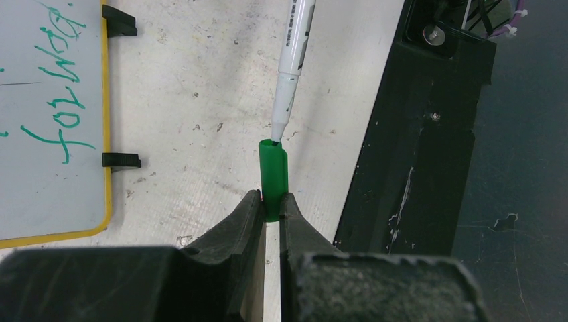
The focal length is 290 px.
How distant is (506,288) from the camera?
0.328 metres

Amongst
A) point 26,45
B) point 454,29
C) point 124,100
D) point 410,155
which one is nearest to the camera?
point 26,45

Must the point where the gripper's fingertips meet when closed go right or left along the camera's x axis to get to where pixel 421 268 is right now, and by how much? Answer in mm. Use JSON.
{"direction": "right", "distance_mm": 21}

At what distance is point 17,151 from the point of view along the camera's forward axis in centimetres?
20.9

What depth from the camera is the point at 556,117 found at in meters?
0.375

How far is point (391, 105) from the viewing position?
346mm

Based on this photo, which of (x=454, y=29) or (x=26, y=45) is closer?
(x=26, y=45)

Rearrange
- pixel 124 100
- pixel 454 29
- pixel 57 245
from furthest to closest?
pixel 454 29, pixel 124 100, pixel 57 245

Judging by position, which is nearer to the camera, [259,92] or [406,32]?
[259,92]

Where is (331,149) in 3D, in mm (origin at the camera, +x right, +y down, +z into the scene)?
(55, -17, 327)

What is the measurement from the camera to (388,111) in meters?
0.345

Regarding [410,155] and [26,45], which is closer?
[26,45]

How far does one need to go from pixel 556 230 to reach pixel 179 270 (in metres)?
0.471

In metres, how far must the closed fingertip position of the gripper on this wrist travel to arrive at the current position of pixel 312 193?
0.172

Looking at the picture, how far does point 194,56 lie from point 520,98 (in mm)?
412

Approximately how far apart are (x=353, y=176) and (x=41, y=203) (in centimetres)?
28.5

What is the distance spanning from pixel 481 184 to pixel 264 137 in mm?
265

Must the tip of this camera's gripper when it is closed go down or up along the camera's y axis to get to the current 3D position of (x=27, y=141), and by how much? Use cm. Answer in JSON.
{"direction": "up", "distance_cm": 3.4}

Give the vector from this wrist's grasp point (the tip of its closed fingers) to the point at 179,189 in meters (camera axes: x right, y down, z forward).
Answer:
(-0.100, 0.009, 0.148)

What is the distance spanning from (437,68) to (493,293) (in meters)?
0.274

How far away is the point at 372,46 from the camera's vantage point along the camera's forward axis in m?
0.356

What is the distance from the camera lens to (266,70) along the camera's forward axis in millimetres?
332

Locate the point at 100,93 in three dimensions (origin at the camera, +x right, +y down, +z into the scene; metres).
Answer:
(-0.175, -0.068, 0.276)

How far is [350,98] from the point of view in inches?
13.42

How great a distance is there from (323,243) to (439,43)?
15.17 inches

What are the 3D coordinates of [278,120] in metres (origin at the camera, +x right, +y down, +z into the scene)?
(-0.002, -0.019, 0.128)

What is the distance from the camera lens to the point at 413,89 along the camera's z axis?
0.354 m
